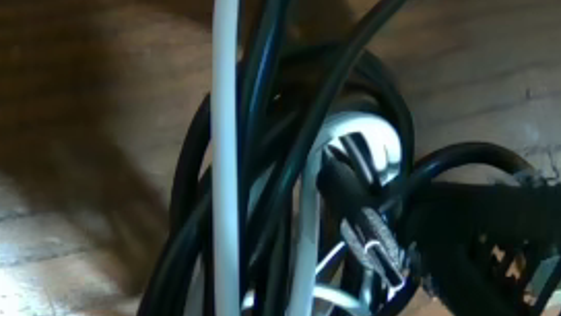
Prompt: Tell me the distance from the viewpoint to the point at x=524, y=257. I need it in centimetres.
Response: 12.3 cm.

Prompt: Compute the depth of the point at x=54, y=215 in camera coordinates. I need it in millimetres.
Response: 122 mm.

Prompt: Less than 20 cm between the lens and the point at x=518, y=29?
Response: Yes.

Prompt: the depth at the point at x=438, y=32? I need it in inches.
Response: 6.2 in.

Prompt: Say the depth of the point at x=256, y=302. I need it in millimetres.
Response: 90 mm.

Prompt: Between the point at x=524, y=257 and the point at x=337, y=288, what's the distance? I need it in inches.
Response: 1.4 in.

